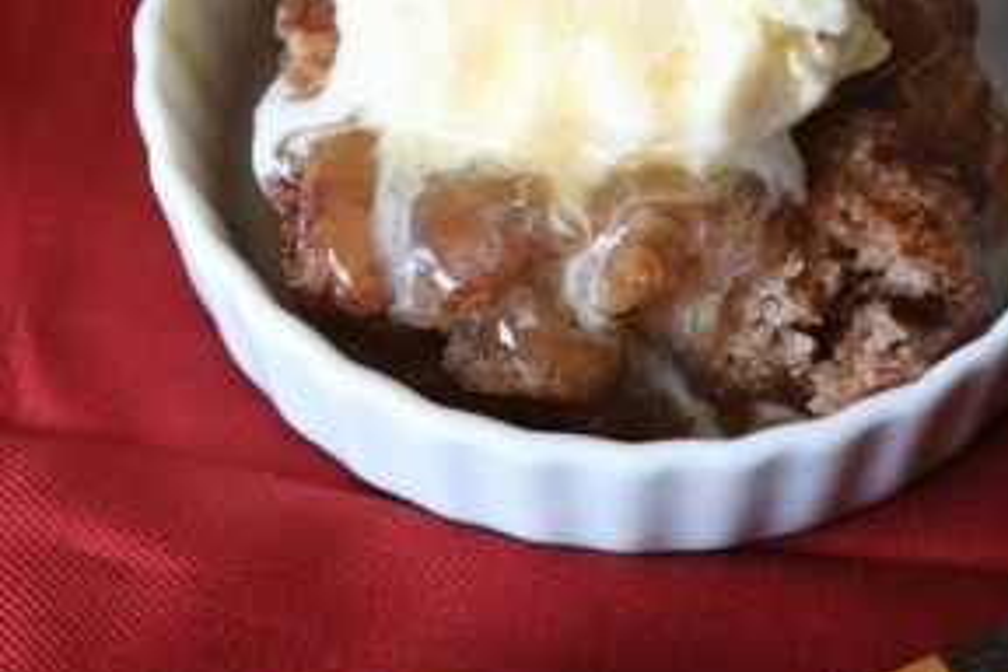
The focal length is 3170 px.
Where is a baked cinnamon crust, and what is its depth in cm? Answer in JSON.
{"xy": [673, 239], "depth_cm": 36.1}
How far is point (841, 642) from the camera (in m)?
0.37
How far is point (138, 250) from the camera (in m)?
0.41
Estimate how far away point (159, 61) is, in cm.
38.8
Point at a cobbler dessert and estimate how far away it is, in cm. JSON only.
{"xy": [621, 103], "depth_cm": 35.9}
